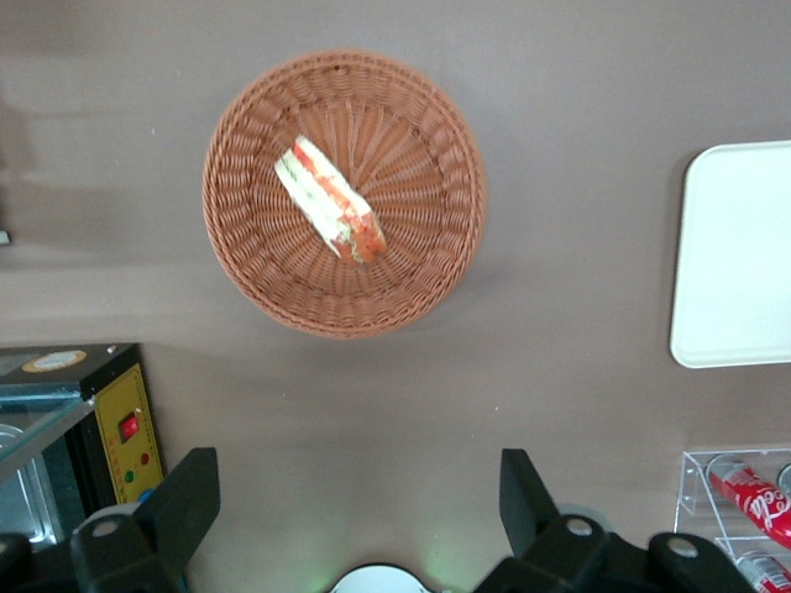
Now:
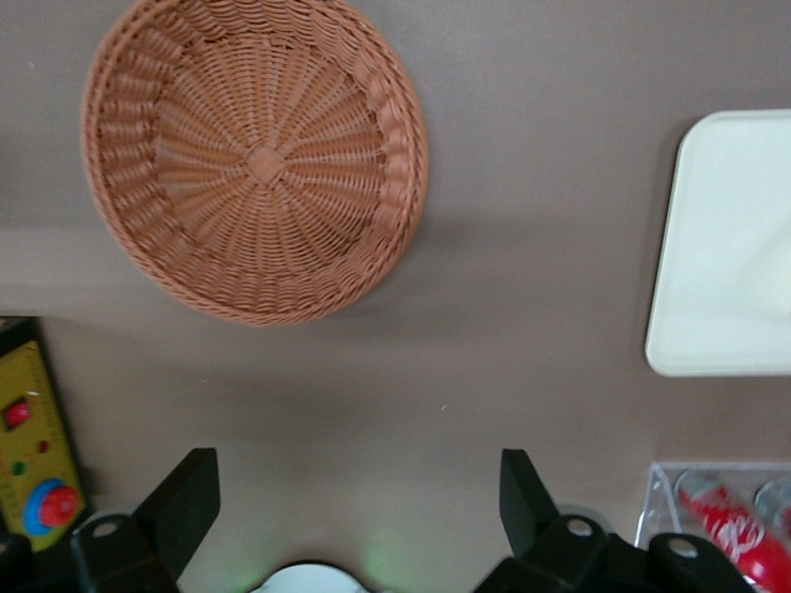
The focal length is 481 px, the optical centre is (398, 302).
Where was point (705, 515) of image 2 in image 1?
[736, 493]
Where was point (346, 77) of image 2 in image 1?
[414, 129]
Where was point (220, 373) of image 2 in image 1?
[299, 387]
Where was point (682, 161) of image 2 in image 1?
[689, 187]
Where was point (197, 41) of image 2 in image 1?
[293, 106]
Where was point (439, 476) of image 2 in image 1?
[494, 473]
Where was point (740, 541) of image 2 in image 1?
[771, 512]
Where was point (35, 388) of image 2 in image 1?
[139, 405]
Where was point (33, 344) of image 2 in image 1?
[138, 366]
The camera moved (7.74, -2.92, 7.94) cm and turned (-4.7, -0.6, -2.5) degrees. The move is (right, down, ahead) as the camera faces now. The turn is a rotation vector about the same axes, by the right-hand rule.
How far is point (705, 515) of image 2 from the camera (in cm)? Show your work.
Match in image 1: (736, 493)
Lens distortion: small
Without the rotation = (736, 493) rotated by (4.7, 0.6, 2.5) degrees = (726, 464)
Parallax in y = 464 - 515 = -51 px
Pixels from centre = 464 - 302 = 162 px
Depth = (focal length × move down - pixels from centre × move ahead) / parallax = (481 × (-2.92) - 162 × 7.94) / (-51) = (-1404.52 - 1286.28) / (-51) = -2690.8 / (-51) = 52.8 cm
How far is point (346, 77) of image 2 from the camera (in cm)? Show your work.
Match in image 1: (414, 129)
Lens distortion: small
Without the rotation = (414, 129) rotated by (4.7, 0.6, 2.5) degrees = (428, 84)
Parallax in x = 428 - 346 = 82 px
Pixels from centre = 428 - 398 = 30 px
Depth = (focal length × move right - pixels from centre × move ahead) / parallax = (481 × 7.74 - 30 × 7.94) / 82 = (3722.94 - 238.2) / 82 = 3484.74 / 82 = 42.5 cm
